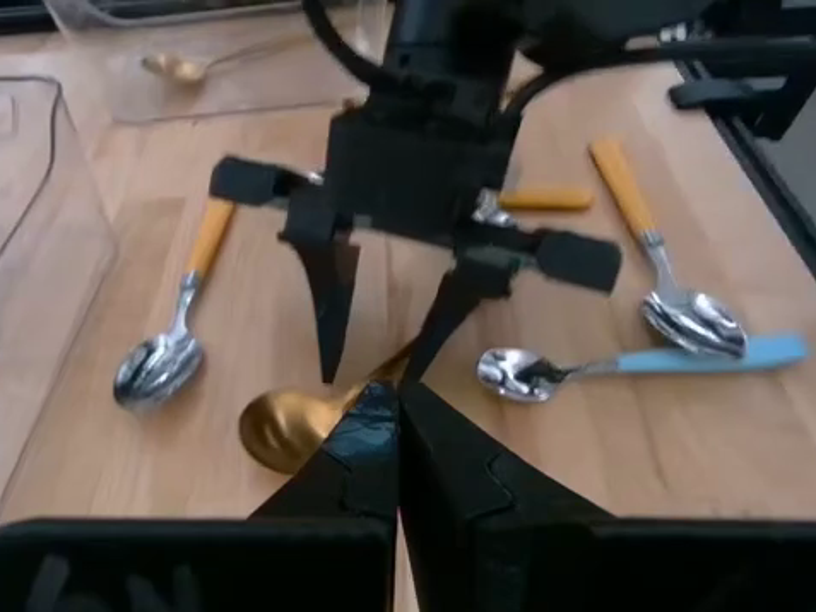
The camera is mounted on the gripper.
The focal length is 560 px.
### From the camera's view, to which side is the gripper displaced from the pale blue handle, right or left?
Left.

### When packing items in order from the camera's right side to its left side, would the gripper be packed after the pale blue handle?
Yes.

